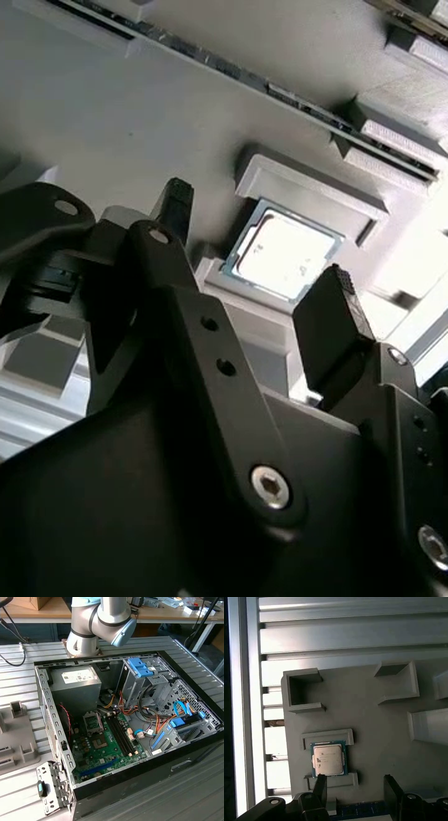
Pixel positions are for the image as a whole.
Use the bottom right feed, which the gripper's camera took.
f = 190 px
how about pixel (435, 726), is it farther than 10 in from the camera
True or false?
false
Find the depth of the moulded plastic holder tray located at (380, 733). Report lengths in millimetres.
208 mm from the camera.
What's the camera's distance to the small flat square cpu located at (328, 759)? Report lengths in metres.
I'd estimate 0.194 m.
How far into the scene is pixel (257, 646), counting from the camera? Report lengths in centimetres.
22.4 cm or so.
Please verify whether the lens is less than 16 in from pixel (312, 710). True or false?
true
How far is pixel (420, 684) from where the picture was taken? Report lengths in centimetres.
21.1 cm from the camera.
